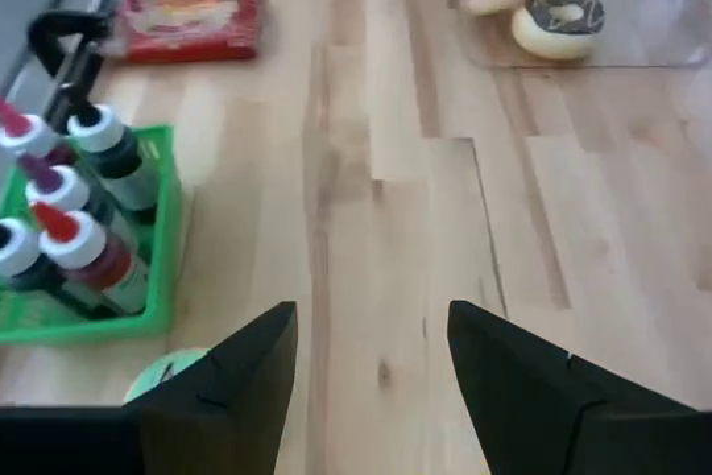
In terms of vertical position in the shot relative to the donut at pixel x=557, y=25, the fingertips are further down.
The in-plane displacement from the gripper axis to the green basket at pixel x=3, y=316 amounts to 206 millimeters left and 71 millimeters down.
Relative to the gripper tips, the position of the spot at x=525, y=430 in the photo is lower.
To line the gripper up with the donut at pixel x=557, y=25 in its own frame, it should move 188 millimeters right and 108 millimeters up.
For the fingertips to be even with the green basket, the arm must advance 122 millimeters.
